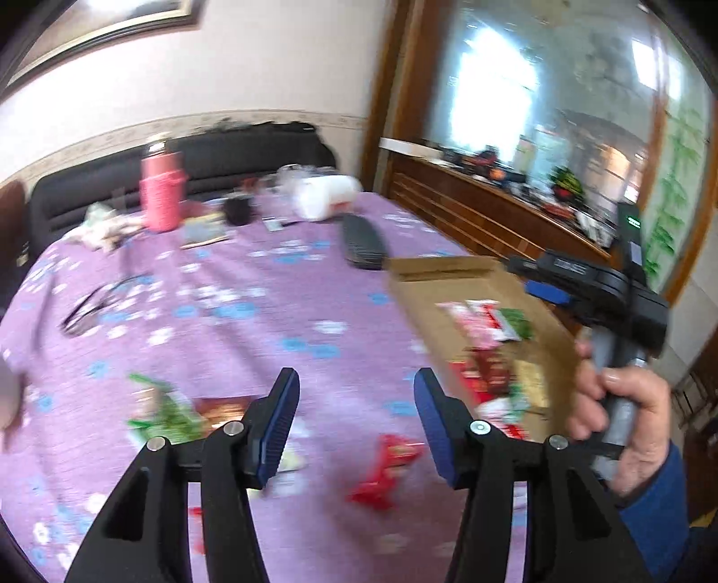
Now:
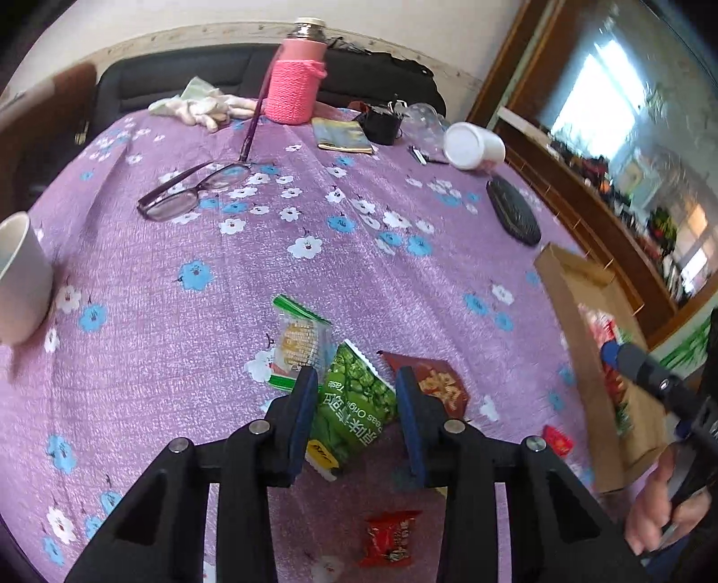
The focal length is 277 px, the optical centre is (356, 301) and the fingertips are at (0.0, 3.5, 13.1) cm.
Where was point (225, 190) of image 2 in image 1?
[116, 304]
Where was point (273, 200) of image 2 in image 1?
[144, 305]
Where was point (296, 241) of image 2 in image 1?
[155, 333]
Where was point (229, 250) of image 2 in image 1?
[116, 349]
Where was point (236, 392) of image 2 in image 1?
[122, 436]
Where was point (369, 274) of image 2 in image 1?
[199, 345]
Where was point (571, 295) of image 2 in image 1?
[411, 301]
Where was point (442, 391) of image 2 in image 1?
[222, 417]
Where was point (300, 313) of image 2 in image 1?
[148, 383]
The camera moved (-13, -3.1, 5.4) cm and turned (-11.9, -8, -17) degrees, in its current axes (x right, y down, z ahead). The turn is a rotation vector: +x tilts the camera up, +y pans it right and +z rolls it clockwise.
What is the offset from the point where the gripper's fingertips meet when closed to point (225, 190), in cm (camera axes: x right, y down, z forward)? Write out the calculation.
Match in image 1: (116, 304)
Lens distortion: too large to triangulate
Estimated depth ≈ 22.9 cm
Right of the camera ≈ -12.6 cm
Down from the camera ≈ -10.7 cm
From the fingertips = (right, down, depth) - fingertips = (-12.6, -10.7, 22.9) - (0.0, 3.5, 13.1) = (-12.6, -14.2, 9.8) cm
Is that point where the fingertips would close? no
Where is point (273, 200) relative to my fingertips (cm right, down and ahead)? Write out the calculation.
Match in image 1: (144, 305)
Lens distortion: too large to triangulate
Estimated depth ≈ 23.5 cm
Right of the camera ≈ -7.7 cm
Down from the camera ≈ -9.4 cm
From the fingertips = (right, down, depth) - fingertips = (-7.7, -9.4, 23.5) - (0.0, 3.5, 13.1) = (-7.7, -12.9, 10.4) cm
Is that point where the fingertips would close? no
